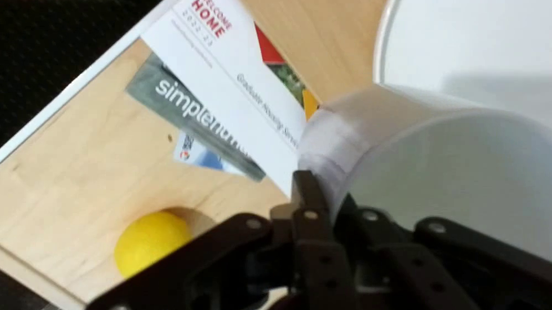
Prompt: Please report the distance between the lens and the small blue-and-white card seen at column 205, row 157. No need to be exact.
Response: The z-distance from the camera to the small blue-and-white card seen at column 205, row 157 is 38 cm.

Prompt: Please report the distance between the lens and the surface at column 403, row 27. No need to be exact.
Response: The z-distance from the camera to the surface at column 403, row 27 is 34 cm.

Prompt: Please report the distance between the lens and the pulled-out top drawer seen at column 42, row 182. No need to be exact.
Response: The z-distance from the camera to the pulled-out top drawer seen at column 42, row 182 is 35 cm.

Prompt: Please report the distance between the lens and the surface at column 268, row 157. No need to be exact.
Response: The z-distance from the camera to the surface at column 268, row 157 is 39 cm.

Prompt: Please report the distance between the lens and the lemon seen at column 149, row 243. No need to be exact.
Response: The z-distance from the camera to the lemon seen at column 149, row 243 is 35 cm.

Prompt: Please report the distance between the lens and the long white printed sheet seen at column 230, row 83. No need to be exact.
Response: The z-distance from the camera to the long white printed sheet seen at column 230, row 83 is 35 cm.

